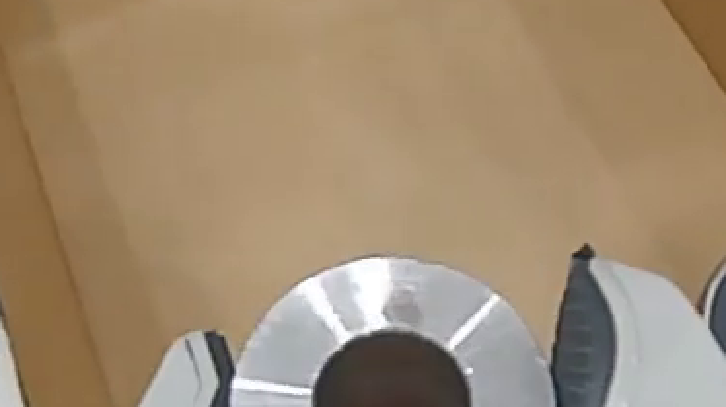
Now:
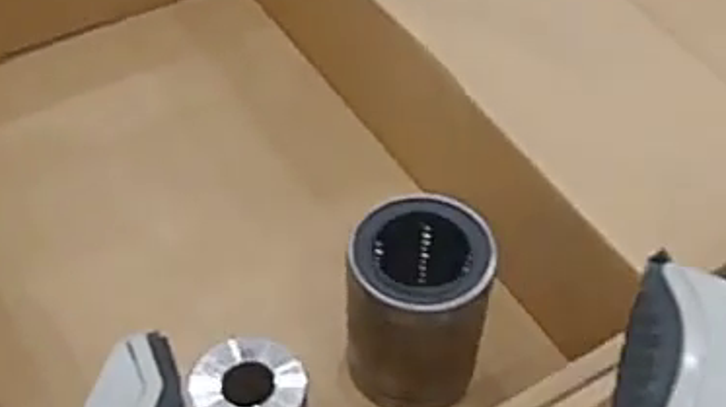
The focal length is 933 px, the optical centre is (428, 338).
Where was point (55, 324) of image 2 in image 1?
[213, 317]
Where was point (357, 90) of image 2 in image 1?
out of view
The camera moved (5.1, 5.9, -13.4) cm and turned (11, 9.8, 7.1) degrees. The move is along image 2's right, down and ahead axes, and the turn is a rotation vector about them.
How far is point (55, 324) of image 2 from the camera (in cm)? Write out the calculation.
In image 1: (213, 317)
Lens distortion: small
With the camera's turn undone = (213, 317) rotated by (-11, -9.8, -7.1) degrees = (41, 541)
Shift in y = 541 - 324 = 217 px
Pixels from centre = 541 - 338 = 203 px
Depth = (focal length * move down - pixels from centre * move ahead) / shift = (933 * 5.9 - 203 * (-13.4)) / 217 = (5504.7 - (-2720.2)) / 217 = 8224.9 / 217 = 37.9 cm
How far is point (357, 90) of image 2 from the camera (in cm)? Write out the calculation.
In image 1: out of view, so can't triangulate
Estimated depth ≈ 44.4 cm
